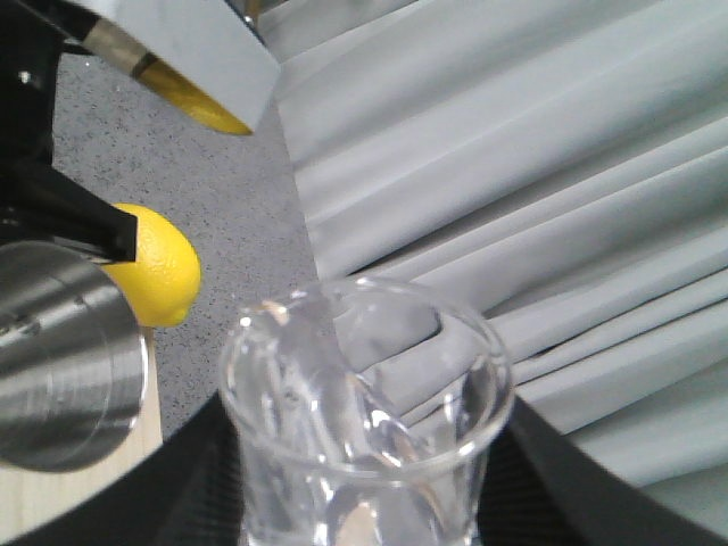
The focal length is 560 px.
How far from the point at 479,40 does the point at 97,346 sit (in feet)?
2.307

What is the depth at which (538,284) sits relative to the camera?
641mm

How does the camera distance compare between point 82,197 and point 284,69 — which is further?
point 284,69

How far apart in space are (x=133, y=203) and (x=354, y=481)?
437 millimetres

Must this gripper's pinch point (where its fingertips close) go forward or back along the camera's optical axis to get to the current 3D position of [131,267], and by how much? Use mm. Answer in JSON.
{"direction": "forward", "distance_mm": 212}

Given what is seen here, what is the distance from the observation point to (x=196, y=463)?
7.9 centimetres

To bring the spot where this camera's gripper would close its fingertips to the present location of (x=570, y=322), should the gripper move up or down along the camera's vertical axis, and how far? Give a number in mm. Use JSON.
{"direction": "down", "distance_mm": 32}

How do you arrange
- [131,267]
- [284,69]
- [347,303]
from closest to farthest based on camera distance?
[347,303] → [131,267] → [284,69]

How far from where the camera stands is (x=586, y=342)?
569mm

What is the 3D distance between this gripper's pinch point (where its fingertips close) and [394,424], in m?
0.006

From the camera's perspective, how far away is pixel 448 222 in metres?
0.697

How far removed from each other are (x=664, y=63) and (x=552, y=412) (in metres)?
0.395

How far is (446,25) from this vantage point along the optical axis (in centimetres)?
73.7

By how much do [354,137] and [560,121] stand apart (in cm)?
28.7

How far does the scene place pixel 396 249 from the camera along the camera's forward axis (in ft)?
2.362

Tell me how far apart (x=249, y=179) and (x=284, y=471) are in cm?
61.7

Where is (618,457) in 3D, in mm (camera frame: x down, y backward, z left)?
(189, -539, -240)

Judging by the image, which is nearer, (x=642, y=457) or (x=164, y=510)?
(x=164, y=510)

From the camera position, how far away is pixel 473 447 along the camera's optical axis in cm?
8.4

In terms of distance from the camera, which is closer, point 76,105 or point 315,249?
point 76,105

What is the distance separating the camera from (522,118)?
66.5 centimetres

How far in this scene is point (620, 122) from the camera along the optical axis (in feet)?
2.062

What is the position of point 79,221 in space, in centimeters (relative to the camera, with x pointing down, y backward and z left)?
(-1.3, -17.9, 9.2)

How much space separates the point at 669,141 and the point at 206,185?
48.7 cm

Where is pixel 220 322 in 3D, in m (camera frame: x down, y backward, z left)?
(0.056, -0.505, 0.134)

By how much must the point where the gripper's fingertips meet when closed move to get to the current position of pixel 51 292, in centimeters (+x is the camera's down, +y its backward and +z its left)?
(-2.5, -0.5, 6.9)

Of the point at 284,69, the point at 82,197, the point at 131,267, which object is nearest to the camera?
the point at 82,197
